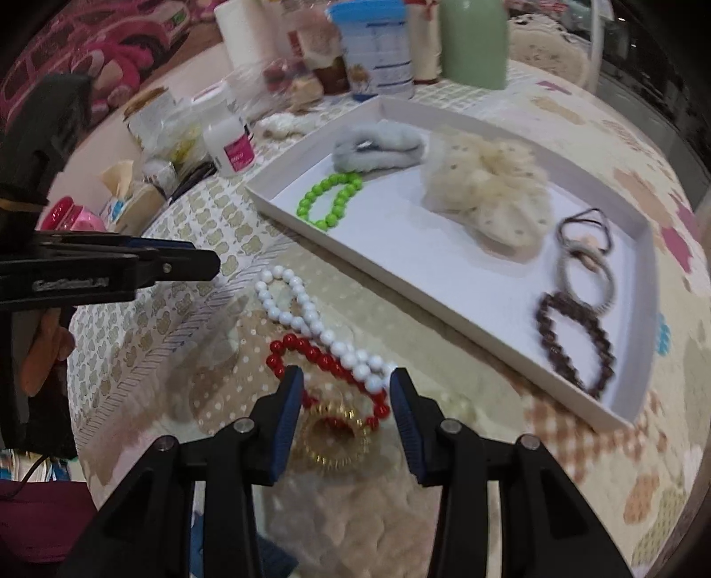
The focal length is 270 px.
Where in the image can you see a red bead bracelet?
[318, 354]

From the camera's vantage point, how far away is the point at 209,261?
14.8cm

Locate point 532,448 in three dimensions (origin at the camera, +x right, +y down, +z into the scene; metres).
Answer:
(0.058, 0.045, 0.060)

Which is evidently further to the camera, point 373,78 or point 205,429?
point 373,78

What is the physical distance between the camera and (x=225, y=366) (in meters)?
0.174

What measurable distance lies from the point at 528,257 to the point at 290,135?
0.309 m

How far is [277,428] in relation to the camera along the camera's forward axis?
3.12 inches

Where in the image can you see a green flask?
[473,40]

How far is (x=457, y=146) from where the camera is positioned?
176 millimetres

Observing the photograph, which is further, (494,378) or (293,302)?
(293,302)

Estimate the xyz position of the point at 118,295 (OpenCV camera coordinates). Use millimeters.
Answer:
(-87, -3, 80)

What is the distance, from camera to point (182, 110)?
255mm

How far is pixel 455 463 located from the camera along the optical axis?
0.199 ft

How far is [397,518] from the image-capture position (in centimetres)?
11.2

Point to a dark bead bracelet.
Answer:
[573,347]

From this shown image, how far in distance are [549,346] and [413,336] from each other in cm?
8.9

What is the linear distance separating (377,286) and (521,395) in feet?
0.381

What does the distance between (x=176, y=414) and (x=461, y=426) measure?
7.45 inches

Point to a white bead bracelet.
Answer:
(310, 320)

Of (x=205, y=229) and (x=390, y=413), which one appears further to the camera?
(x=205, y=229)

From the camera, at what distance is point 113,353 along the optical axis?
201mm

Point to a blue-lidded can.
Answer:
[378,53]

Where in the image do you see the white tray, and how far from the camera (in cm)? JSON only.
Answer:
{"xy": [422, 259], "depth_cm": 17.9}
